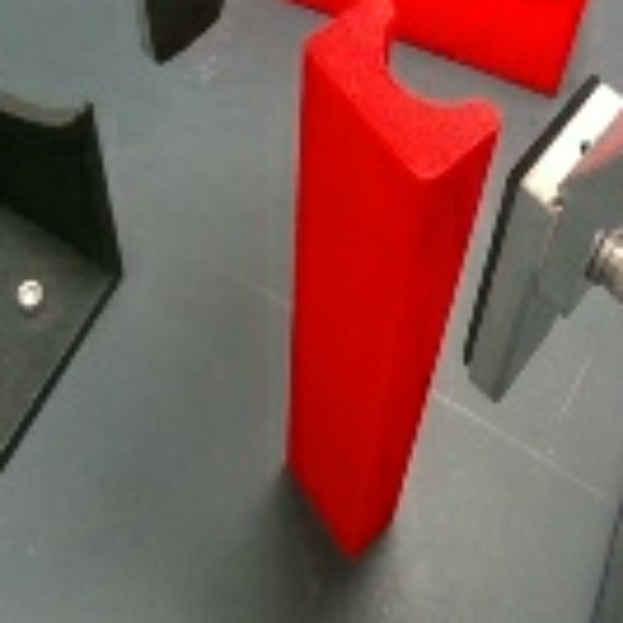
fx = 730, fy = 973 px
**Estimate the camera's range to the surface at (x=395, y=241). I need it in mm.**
around 156 millimeters

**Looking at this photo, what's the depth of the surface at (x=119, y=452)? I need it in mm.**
around 276 millimeters

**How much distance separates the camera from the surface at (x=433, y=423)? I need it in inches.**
around 11.4 inches

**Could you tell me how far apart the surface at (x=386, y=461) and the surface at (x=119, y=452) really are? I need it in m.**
around 0.110 meters

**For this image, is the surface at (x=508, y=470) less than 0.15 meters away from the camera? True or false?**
false

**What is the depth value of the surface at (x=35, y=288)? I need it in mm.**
around 291 millimeters

